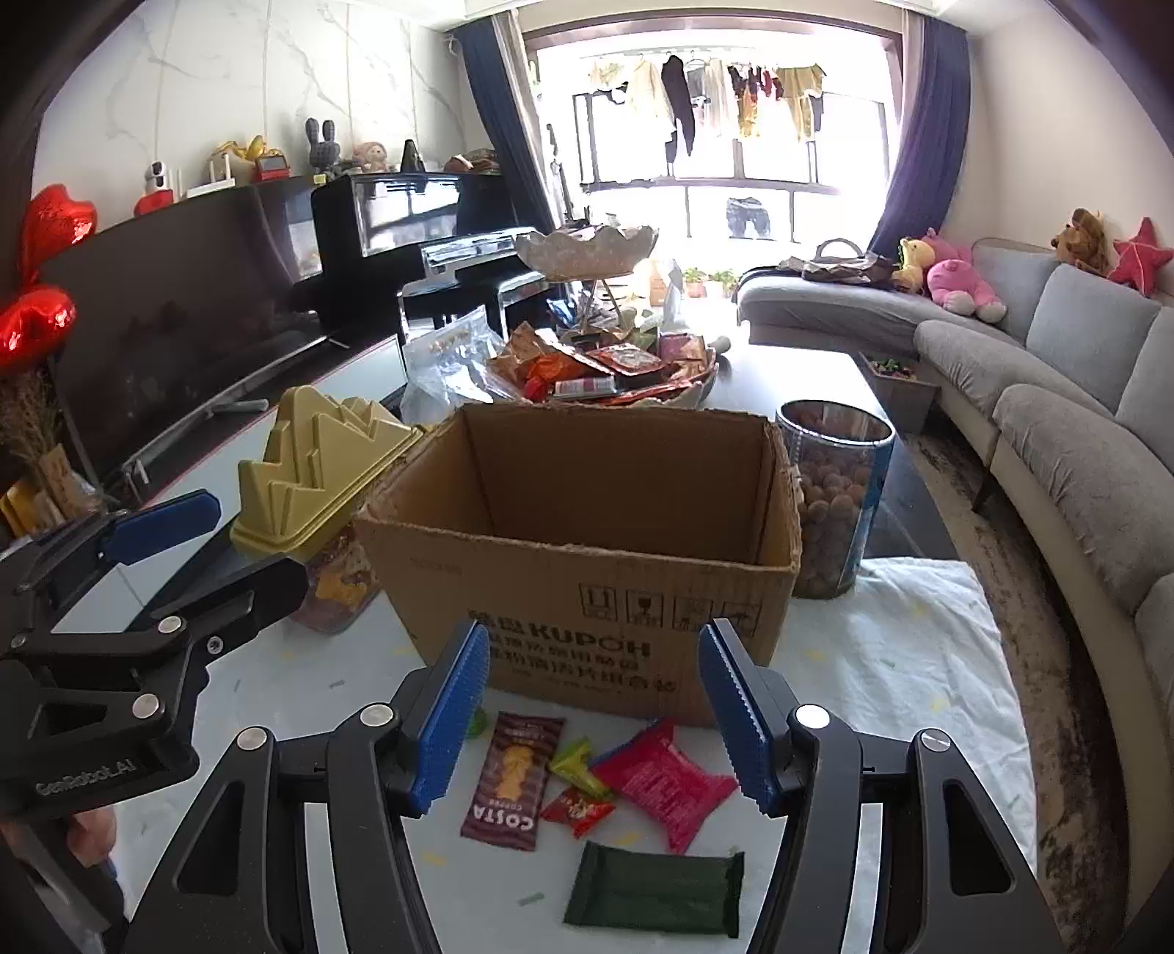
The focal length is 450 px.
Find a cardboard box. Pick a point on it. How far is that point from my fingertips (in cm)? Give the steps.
Where the fingertips would meet: at (597, 630), depth ≈ 12.9 cm
Cardboard box: at (593, 534), depth ≈ 37.8 cm
Ahead = object depth - fingertip depth = 37.8 - 12.9 = 24.9 cm
Right of the fingertips ≈ -0.1 cm
Down from the fingertips ≈ -1.2 cm
Distance = √(ahead² + right² + down²) = √(24.9² + (-0.1)² + (-1.2)²) = 24.9 cm
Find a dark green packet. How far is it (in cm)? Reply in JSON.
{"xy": [621, 889], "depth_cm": 17.5}
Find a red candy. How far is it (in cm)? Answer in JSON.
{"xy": [650, 770], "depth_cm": 21.7}
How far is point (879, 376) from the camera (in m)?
1.295
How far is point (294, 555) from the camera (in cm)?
29.2
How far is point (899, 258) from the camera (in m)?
1.797
